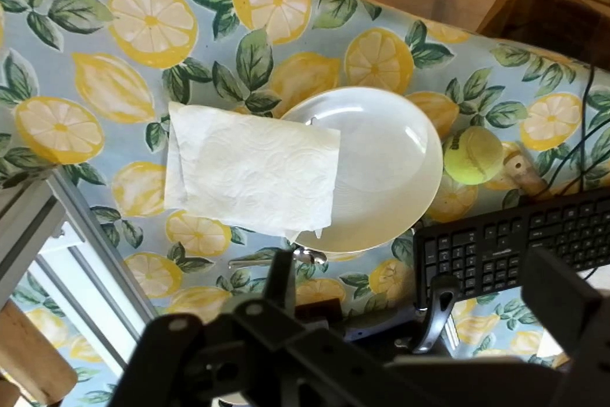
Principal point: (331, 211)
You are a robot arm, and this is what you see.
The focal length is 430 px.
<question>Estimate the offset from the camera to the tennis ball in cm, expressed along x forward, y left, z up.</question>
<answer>(46.8, -15.6, 6.0)</answer>
